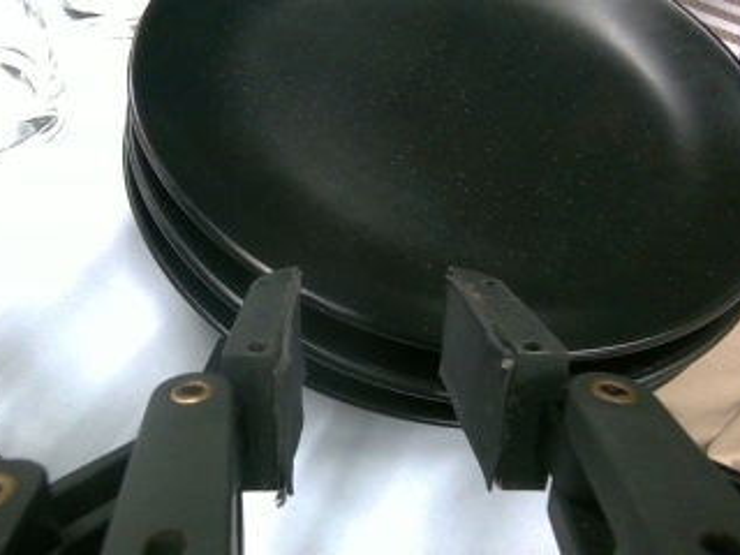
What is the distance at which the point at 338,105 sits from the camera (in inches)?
7.11

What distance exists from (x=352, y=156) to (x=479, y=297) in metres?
0.10

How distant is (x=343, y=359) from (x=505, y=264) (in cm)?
7.2

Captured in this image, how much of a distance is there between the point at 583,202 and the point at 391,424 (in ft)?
0.33

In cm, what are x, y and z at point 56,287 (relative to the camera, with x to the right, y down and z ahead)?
(-10.0, 0.3, 15.1)

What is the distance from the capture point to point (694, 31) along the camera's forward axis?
0.20 meters

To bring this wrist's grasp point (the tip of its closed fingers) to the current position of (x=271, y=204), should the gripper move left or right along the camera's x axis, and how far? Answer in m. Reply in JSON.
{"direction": "left", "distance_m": 0.028}

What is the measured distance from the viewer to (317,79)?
0.605 feet

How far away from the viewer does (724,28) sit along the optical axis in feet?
1.00

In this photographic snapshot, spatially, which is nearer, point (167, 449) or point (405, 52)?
point (167, 449)

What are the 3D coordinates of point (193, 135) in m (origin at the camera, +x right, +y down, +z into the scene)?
(-0.053, -0.042, 0.145)

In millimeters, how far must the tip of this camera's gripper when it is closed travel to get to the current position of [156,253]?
57

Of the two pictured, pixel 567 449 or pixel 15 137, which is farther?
pixel 15 137

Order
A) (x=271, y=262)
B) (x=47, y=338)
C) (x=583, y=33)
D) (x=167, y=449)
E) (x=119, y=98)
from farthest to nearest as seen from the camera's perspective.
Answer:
(x=583, y=33)
(x=119, y=98)
(x=47, y=338)
(x=271, y=262)
(x=167, y=449)

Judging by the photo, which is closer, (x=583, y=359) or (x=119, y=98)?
(x=583, y=359)

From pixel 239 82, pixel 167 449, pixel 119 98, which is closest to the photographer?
pixel 167 449

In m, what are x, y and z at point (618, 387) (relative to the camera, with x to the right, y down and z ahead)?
(0.034, 0.015, 0.072)

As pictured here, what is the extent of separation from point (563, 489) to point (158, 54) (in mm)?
166

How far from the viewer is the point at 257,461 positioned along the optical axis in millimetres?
71

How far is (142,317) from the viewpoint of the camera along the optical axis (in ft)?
0.50

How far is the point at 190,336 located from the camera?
152 mm

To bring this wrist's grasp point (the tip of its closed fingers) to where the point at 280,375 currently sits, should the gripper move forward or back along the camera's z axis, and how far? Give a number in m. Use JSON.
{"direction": "back", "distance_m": 0.041}

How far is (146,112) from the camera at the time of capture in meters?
0.14

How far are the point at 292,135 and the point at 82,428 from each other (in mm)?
110

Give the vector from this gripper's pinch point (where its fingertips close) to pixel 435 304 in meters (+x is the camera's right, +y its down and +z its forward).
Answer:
(0.017, -0.001, 0.015)

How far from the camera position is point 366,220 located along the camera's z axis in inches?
6.00

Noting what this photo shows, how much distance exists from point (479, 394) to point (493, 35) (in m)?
0.18
